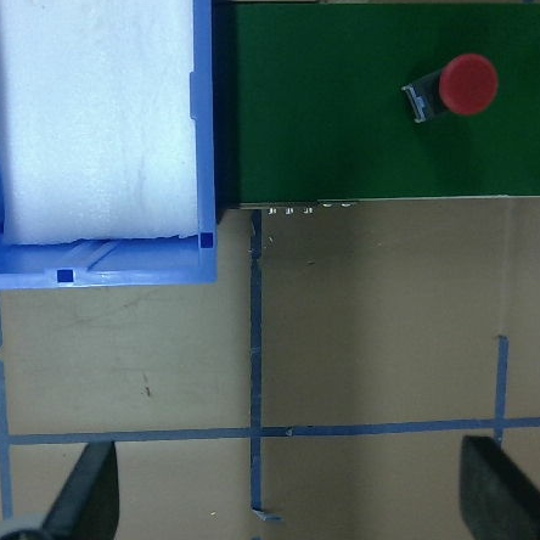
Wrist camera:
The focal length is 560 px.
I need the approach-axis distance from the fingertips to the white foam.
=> 0.32 m
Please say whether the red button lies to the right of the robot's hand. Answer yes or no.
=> yes
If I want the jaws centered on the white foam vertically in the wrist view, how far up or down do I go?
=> up 0.20 m
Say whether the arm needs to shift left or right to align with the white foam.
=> left
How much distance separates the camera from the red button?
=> 0.37 m
